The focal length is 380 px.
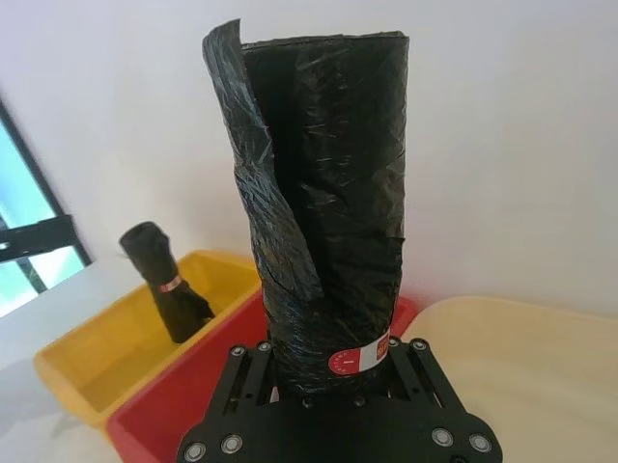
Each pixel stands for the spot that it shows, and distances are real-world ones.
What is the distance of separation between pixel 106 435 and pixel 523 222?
0.385 m

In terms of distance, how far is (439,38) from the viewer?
0.271m

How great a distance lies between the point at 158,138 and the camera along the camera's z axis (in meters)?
0.519

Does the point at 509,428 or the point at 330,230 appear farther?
the point at 509,428

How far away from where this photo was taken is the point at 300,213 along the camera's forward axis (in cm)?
9.1

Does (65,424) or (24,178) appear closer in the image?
(65,424)

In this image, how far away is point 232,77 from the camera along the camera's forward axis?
0.077 m

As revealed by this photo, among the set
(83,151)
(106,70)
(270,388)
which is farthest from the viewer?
(83,151)

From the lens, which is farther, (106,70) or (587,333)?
(106,70)

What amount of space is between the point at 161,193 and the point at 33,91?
0.333 meters

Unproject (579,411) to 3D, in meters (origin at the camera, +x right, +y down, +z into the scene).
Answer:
(0.216, 0.145, 0.302)

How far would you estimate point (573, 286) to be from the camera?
30.6cm

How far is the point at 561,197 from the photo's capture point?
0.279 meters

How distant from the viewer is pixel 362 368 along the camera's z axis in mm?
114

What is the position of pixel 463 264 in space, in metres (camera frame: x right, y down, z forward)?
(0.144, 0.031, 0.356)

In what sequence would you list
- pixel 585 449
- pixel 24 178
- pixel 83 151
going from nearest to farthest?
pixel 585 449 < pixel 83 151 < pixel 24 178

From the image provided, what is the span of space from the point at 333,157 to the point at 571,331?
0.321m

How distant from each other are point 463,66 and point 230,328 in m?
0.323

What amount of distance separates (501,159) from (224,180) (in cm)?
32.1

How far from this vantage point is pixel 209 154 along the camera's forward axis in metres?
0.476

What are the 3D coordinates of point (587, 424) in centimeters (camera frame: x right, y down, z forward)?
(21.5, 15.1, 29.3)

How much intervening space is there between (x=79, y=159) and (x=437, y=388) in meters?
0.763

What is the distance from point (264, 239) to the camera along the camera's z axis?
101mm
